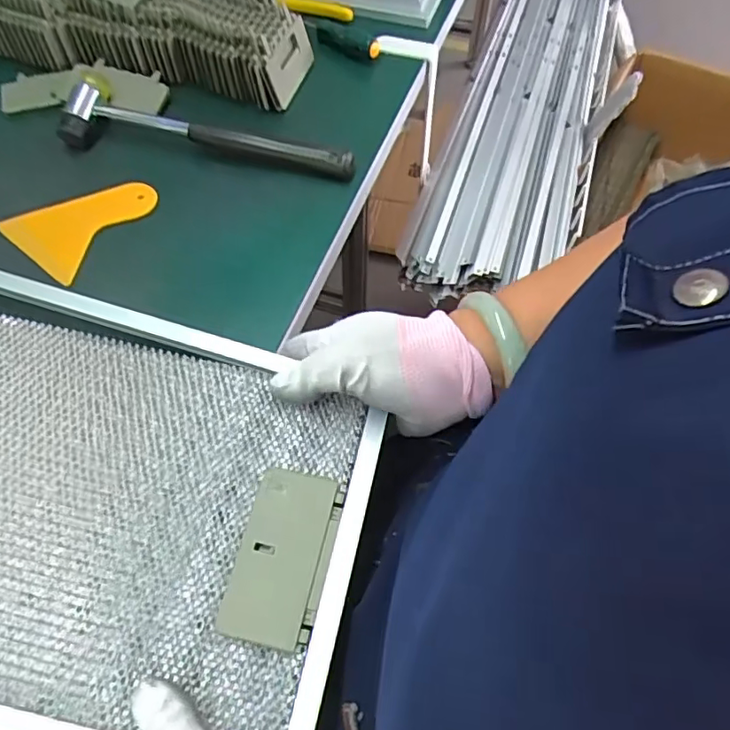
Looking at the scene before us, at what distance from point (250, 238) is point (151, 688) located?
297mm

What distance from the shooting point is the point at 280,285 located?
420 mm

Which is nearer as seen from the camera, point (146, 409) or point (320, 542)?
point (320, 542)

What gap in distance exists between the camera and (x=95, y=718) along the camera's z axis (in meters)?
0.26

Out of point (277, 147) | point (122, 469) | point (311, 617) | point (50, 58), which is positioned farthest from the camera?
point (50, 58)

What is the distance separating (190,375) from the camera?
349 millimetres

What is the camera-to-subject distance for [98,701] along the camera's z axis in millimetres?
265

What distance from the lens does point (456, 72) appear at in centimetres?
179.0

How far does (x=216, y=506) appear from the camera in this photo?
1.028ft

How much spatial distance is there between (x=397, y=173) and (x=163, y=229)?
1116 mm

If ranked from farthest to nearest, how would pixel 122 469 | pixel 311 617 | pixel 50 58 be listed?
pixel 50 58
pixel 122 469
pixel 311 617

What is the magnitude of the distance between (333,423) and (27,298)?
21.1 cm

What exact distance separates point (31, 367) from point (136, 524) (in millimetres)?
121

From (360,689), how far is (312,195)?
0.34 meters

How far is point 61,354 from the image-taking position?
349 millimetres

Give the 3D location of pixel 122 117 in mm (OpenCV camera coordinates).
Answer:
(-196, -200, 469)

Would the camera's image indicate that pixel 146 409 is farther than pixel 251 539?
Yes

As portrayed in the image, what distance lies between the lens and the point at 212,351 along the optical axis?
1.154 ft

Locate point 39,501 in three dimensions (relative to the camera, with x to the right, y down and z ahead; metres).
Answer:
(-0.173, 0.073, 0.308)

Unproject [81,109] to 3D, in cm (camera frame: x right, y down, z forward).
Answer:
(-22.5, -20.3, 46.0)

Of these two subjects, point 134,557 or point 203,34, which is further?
point 203,34

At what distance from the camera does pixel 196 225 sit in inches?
17.23

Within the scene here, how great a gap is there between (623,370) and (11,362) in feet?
1.11
